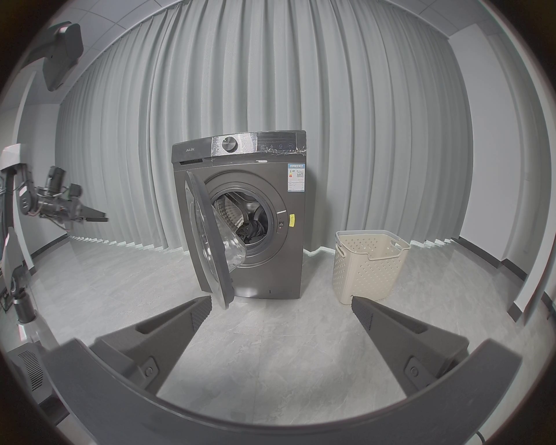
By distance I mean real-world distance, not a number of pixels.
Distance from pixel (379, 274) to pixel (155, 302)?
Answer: Roughly 1287mm.
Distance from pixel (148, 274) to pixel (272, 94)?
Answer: Roughly 1687mm.
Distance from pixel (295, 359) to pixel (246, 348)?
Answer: Roughly 213mm.
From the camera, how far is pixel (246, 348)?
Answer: Roughly 521mm.
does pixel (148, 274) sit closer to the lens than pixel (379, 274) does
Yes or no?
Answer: No.
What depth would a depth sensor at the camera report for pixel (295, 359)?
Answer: Roughly 474mm.
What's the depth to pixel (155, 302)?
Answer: Roughly 701mm.
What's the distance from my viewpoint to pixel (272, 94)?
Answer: Roughly 899mm.
